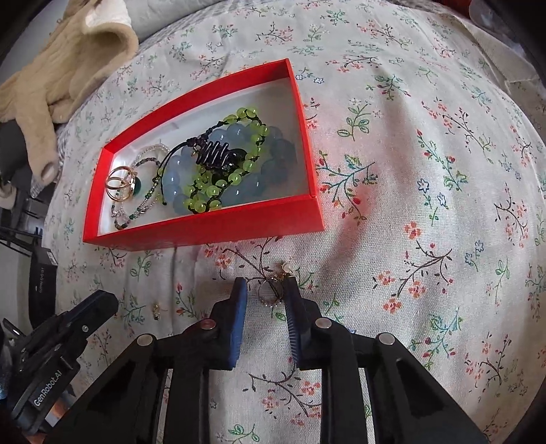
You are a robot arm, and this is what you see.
How far away from the viewer does the spot at [443, 267] sit (inches)? Answer in a sentence. -> I'd say 3.7 inches.
How far off is the spot at [424, 289] from whoever took this picture (inches)? Answer in a sentence. -> The camera is 3.8 inches from the spot at [424, 289].
Does the thin earring located at [272, 290] or the spot at [168, 325] sit farther from the camera? Answer in a sentence. -> That would be the spot at [168, 325].
Which is at less depth: the spot at [179, 269] or the spot at [290, 300]? Tell me briefly. -> The spot at [290, 300], it seems.
Is the spot at [293, 168] farther from the camera than the spot at [397, 129], or is it the other way around? Answer in a sentence. -> The spot at [397, 129] is farther.
From this vantage point, how far off is the bedspread located at [427, 171] (inches)? Answer in a sentence. -> I'd say 4.1 inches.
How far from the spot at [179, 269] is the bedspread located at [427, 171] (inches)? Tell me briefly. -> ~7.6 inches
